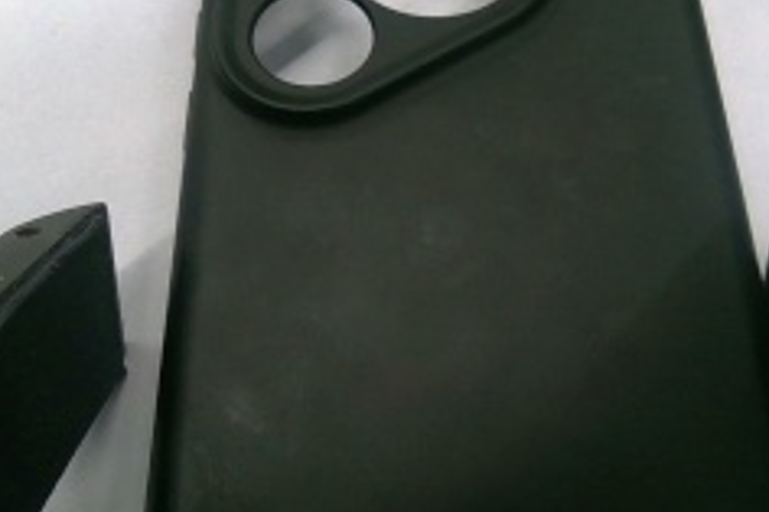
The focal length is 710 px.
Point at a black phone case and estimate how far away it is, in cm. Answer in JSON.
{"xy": [474, 415], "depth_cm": 8.3}
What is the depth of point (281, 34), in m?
0.12
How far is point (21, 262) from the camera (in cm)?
7.3
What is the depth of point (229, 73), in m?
0.10
